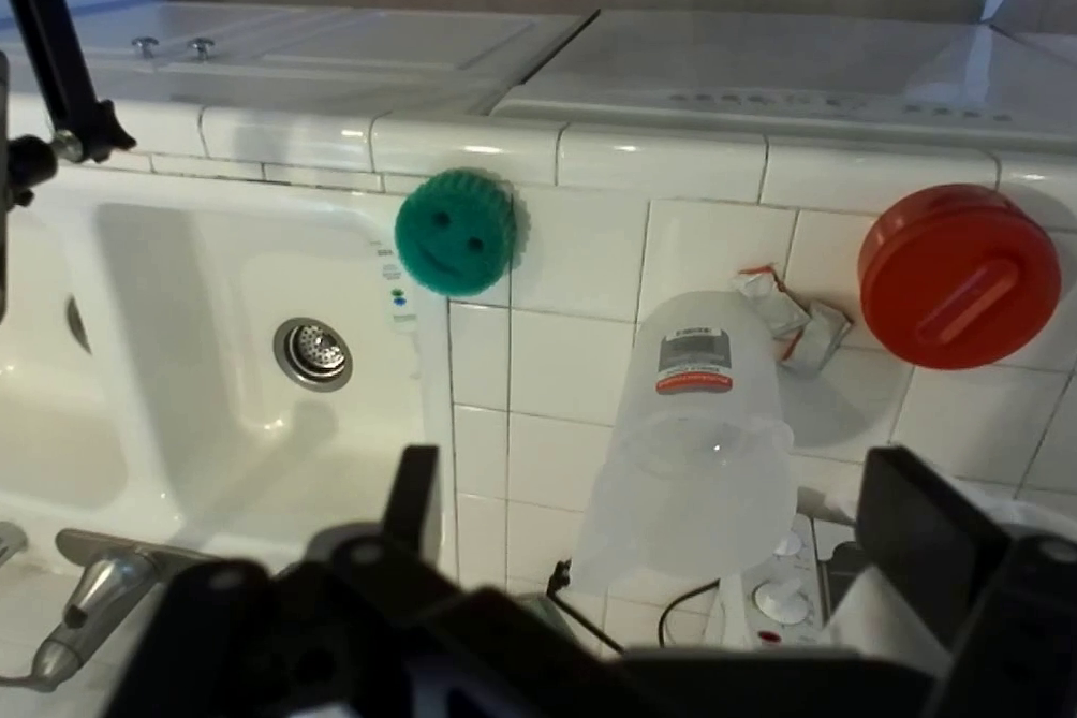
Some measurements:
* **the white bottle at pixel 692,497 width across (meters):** 0.116
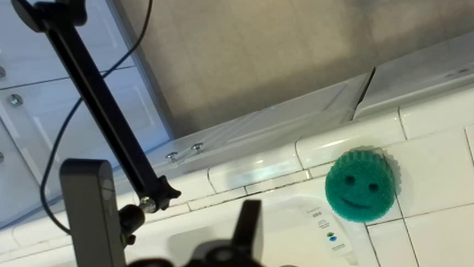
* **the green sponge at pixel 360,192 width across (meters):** 0.094
